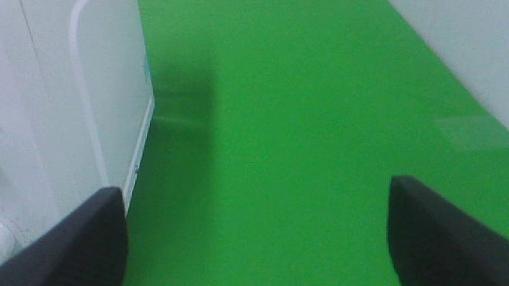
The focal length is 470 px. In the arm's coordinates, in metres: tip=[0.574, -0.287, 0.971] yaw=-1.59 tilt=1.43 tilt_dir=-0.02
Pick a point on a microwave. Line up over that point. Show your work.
Microwave: pixel (34, 69)
Spot straight below the gripper: below the picture
Offset right in the picture ≈ -0.109 m
Offset up in the picture ≈ 0.133 m
Picture right, in the arm's axes = (cos(yaw), sin(yaw)) = (cos(-1.59), sin(-1.59)) = (-0.019, -1.000)
Picture up, in the arm's axes = (-sin(yaw), cos(yaw)) = (1.000, -0.019)
Move = offset right × picture right + offset up × picture up = -0.109 × (-0.019, -1.000) + 0.133 × (1.000, -0.019) = (0.135, 0.106) m
Goal = tip + move = (0.574, -0.287) + (0.135, 0.106) = (0.709, -0.181) m
Length of the move = √(0.135² + 0.106²) = 0.172 m
Already lined up (within 0.02 m)? 0.172 ≥ 0.02, so no
